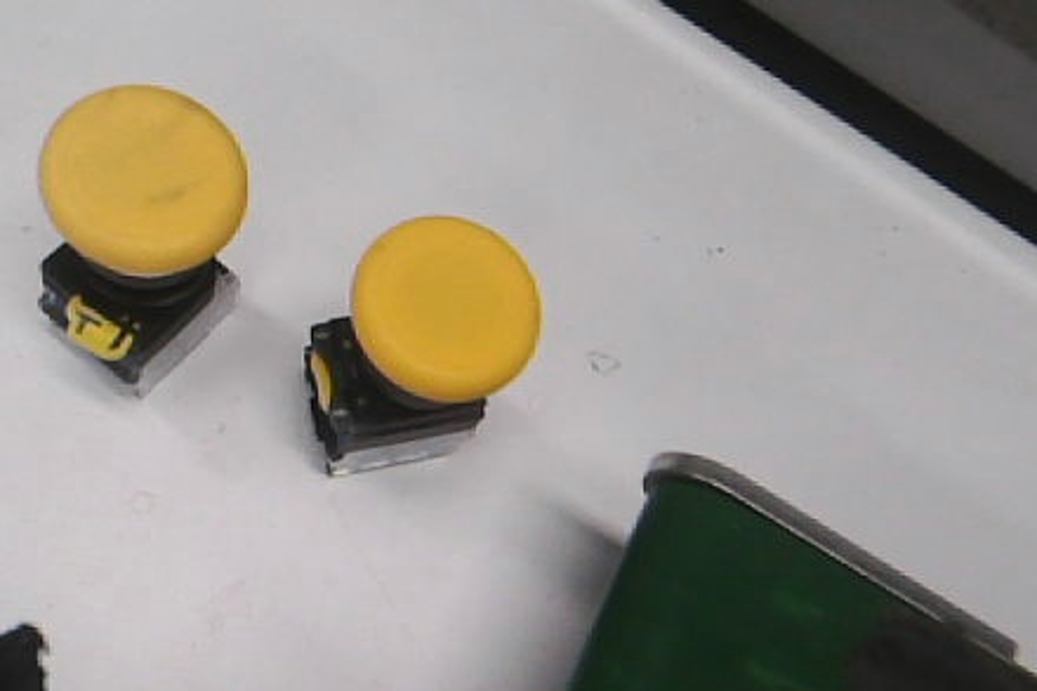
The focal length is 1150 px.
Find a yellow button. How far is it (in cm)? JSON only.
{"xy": [140, 166], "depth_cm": 21.6}
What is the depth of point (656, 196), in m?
0.335
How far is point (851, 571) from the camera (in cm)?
23.7
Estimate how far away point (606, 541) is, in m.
0.300
